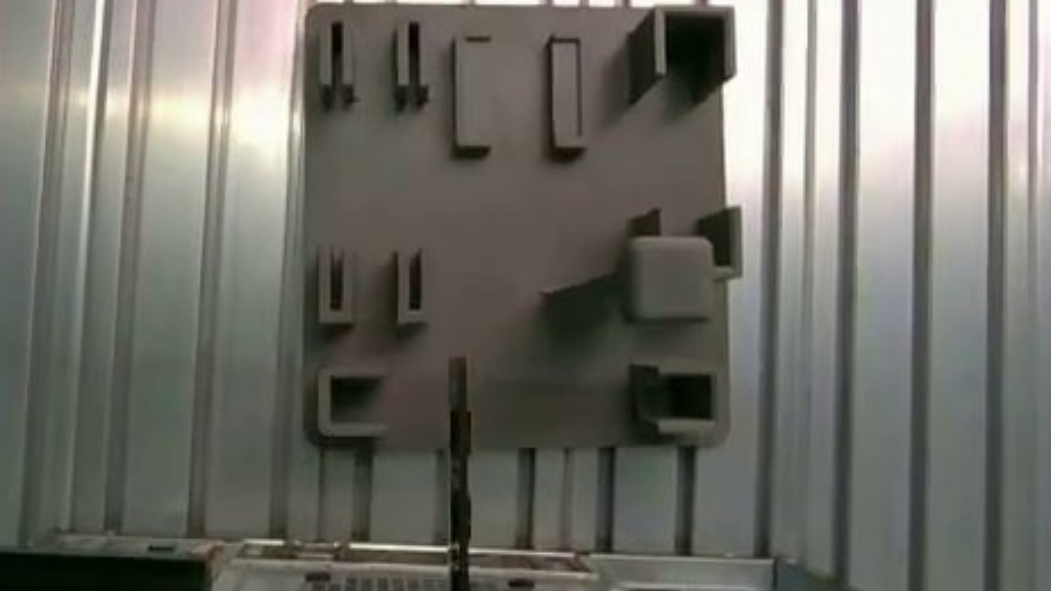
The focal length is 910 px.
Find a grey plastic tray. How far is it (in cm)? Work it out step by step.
Pixel: (515, 164)
Edges: (522, 7), (522, 446)
Span in the image = 446 - 7 = 439 px
Physical span ≈ 21.6 cm
Depth = focal length * physical span / span in the image = 910 * 21.6 / 439 = 44.8 cm
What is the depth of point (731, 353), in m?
0.45
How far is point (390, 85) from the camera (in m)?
0.44
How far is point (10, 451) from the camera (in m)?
0.43
